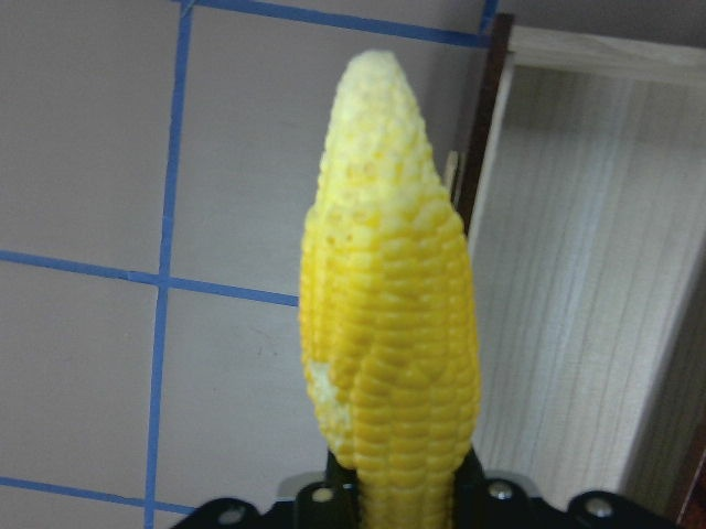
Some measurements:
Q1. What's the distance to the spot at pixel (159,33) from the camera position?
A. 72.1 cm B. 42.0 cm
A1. B

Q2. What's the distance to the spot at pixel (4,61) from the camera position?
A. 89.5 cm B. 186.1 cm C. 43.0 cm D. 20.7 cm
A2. C

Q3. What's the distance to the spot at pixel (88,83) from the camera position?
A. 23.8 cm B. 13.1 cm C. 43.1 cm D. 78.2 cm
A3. C

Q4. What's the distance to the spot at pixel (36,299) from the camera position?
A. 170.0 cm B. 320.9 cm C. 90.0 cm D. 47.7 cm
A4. D

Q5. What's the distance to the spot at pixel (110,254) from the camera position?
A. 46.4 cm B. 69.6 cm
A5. A

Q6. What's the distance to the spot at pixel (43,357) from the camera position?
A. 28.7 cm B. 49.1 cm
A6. B

